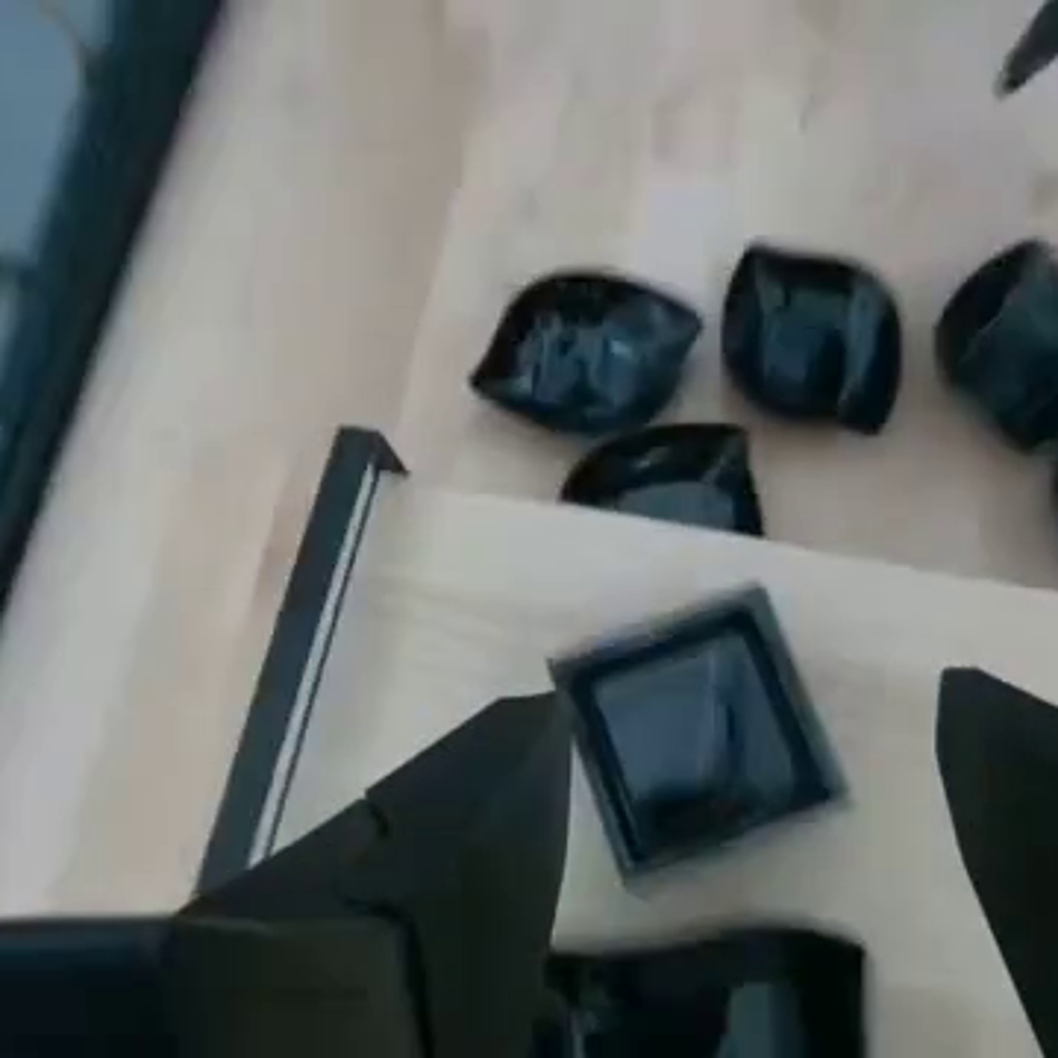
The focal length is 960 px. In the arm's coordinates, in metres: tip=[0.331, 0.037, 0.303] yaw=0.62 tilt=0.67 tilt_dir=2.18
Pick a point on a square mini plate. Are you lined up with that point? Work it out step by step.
Square mini plate: at (695, 730)
Going straight down, the gripper lands at: (693, 789)
Gap right in the image ≈ 0.001 m
Gap up in the image ≈ 0.015 m
Image right, in the arm's axes = (cos(yaw), sin(yaw)) = (cos(0.62), sin(0.62)) = (0.814, 0.581)
Image up, in the arm's axes = (-sin(yaw), cos(yaw)) = (-0.581, 0.814)
Move = gap right · image right + gap up · image up = 0.001 · (0.814, 0.581) + 0.015 · (-0.581, 0.814) = (-0.008, 0.013) m
Goal = tip + move = (0.331, 0.037) + (-0.008, 0.013) = (0.323, 0.050) m
Distance to move = √((-0.008)² + 0.013²) = 0.015 m
Lined up (within 0.02 m)? 0.015 < 0.02, so yes
